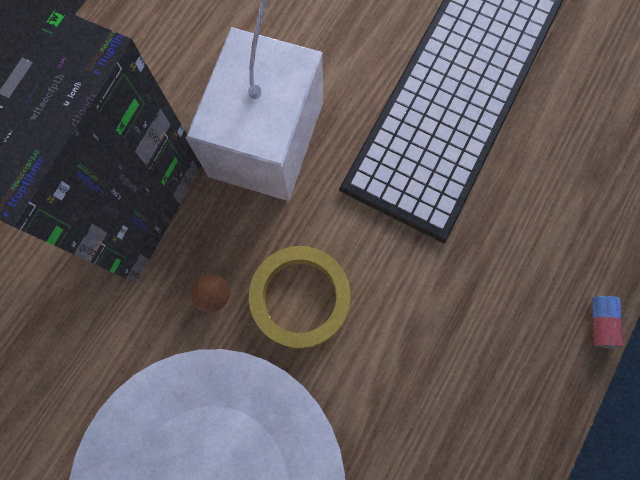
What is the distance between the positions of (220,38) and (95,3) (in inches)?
6.57

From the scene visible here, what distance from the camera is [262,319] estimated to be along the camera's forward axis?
0.526 m

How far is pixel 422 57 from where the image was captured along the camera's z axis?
606 millimetres

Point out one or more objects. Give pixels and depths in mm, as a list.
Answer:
- box (91, 147): 380 mm

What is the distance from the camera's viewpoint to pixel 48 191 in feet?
1.167

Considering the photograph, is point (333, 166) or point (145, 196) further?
point (333, 166)

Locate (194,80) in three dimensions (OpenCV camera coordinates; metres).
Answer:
(-0.150, -0.191, 0.620)

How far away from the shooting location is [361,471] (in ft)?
1.683

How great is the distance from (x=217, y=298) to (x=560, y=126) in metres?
0.436

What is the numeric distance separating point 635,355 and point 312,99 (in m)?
0.551

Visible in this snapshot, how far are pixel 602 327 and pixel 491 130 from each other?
0.788ft

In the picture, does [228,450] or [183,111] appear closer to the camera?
[228,450]

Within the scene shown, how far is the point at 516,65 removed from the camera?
0.603 metres

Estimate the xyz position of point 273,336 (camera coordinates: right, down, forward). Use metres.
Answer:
(-0.047, 0.097, 0.522)

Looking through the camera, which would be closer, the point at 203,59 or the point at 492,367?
the point at 492,367

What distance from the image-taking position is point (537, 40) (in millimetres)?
614

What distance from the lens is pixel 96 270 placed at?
0.564 metres

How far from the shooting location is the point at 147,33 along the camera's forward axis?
25.04 inches
